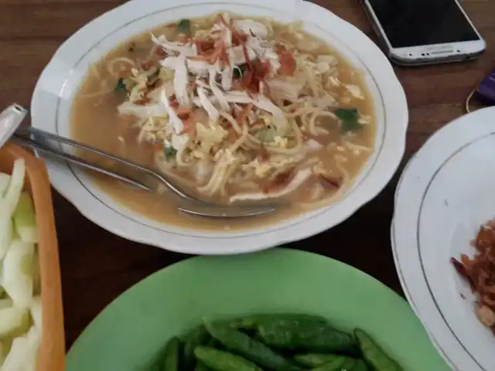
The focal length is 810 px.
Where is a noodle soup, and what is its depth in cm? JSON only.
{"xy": [229, 115], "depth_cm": 49.8}
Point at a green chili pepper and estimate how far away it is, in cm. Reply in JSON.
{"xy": [306, 337], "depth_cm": 41.8}
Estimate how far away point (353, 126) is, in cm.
50.4
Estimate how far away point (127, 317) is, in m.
0.42
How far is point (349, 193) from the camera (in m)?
0.46
